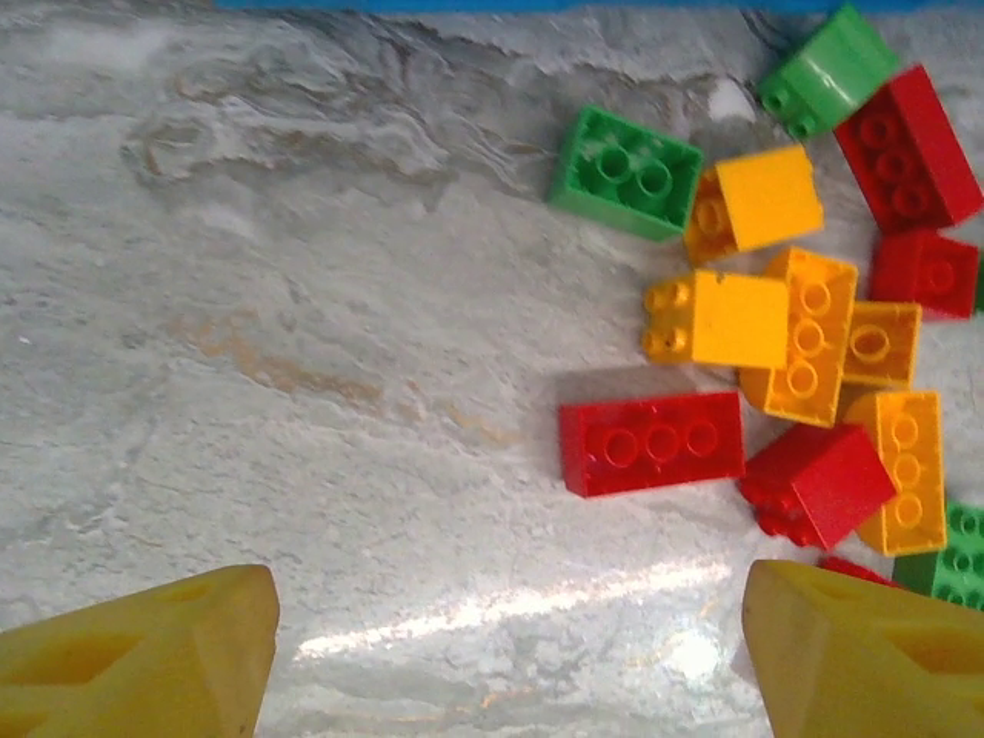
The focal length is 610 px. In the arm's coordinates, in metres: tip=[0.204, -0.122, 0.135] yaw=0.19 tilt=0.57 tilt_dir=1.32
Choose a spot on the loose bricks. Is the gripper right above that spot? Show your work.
Loose bricks: pixel (800, 339)
Going straight down, the gripper lands at: (417, 491)
Gap right in the image ≈ 0.146 m
Gap up in the image ≈ 0.055 m
Image right, in the arm's axes = (cos(yaw), sin(yaw)) = (cos(0.19), sin(0.19)) = (0.982, 0.189)
Image up, in the arm's axes = (-sin(yaw), cos(yaw)) = (-0.189, 0.982)
Move = gap right × image right + gap up × image up = 0.146 × (0.982, 0.189) + 0.055 × (-0.189, 0.982) = (0.133, 0.082) m
Goal = tip + move = (0.204, -0.122) + (0.133, 0.082) = (0.337, -0.040) m
Length of the move = √(0.133² + 0.082²) = 0.156 m
Lined up (within 0.02 m)? 0.156 ≥ 0.02, so no
